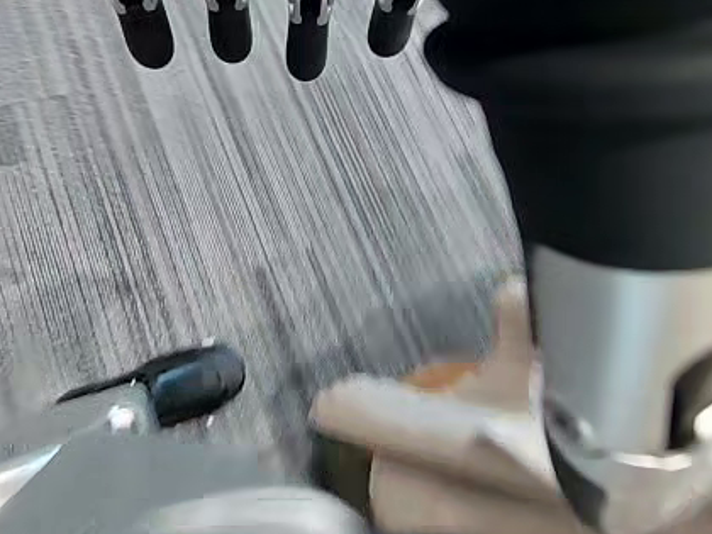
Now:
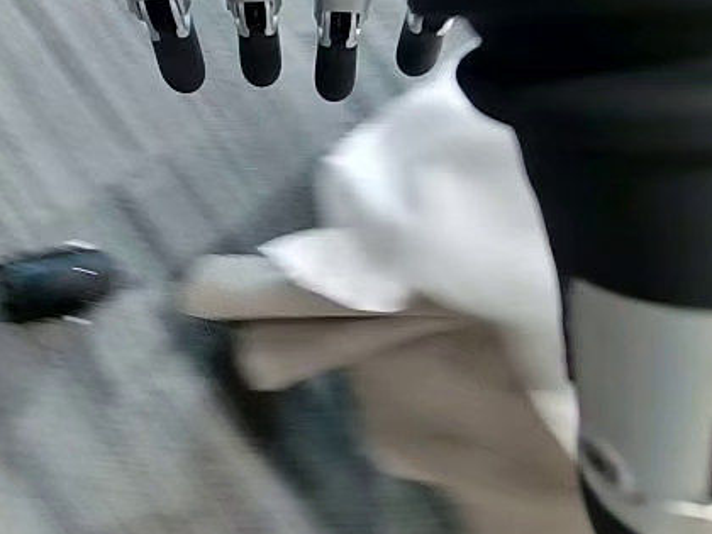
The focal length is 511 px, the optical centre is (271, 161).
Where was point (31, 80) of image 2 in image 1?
[248, 201]
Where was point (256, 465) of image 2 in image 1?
out of view
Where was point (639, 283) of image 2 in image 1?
on the gripper
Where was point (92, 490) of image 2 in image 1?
out of view
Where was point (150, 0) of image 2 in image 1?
on the gripper
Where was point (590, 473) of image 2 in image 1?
on the gripper
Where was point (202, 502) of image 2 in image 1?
out of view
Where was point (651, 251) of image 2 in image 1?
on the gripper
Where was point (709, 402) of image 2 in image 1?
on the gripper
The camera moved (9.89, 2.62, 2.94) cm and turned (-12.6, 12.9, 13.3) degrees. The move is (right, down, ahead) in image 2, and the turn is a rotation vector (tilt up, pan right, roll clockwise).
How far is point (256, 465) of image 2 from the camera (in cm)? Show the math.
Same point in image 1: out of view, so can't triangulate
Depth by eye ≈ 55.2 cm
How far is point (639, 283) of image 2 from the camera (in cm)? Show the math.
Same point in image 1: it moves with the camera, so can't triangulate
Depth by eye ≈ 6.5 cm
